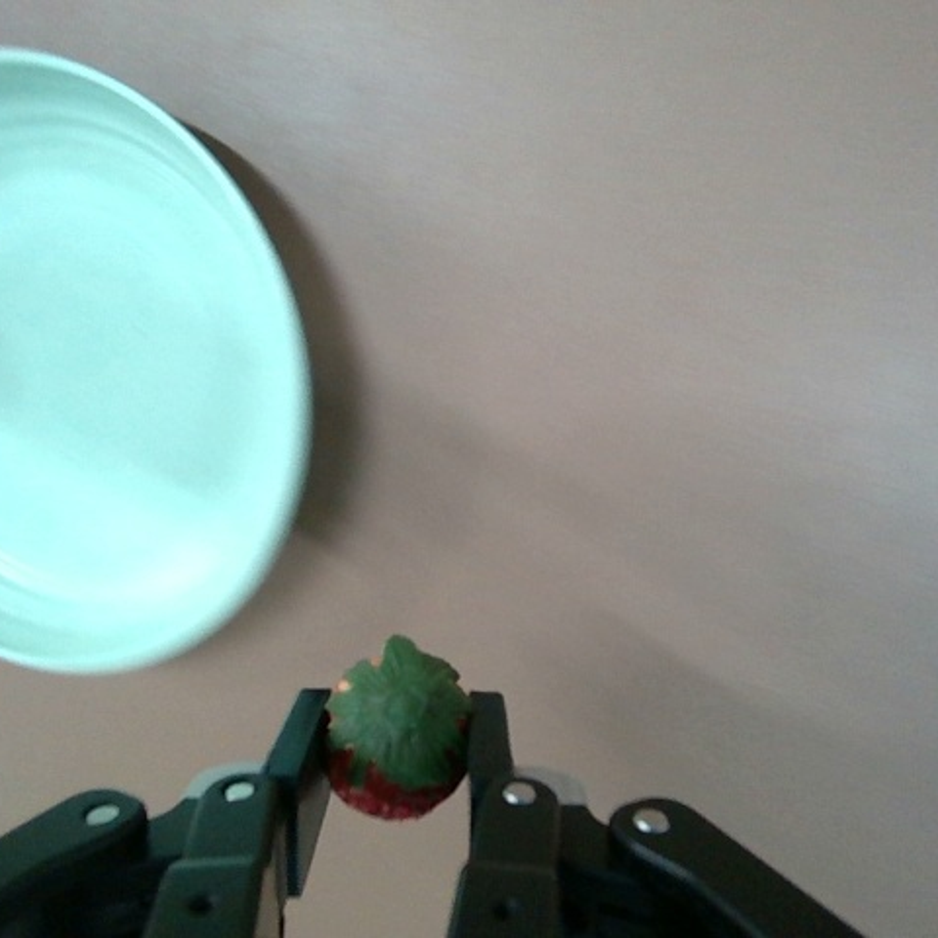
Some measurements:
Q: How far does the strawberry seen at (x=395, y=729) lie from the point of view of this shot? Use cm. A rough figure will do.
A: 14 centimetres
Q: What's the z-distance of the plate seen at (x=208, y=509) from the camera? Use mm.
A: 258 millimetres
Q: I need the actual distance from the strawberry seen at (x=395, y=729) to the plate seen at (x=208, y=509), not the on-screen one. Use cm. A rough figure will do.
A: 14 centimetres
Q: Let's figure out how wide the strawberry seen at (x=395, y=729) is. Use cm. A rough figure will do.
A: 3 centimetres
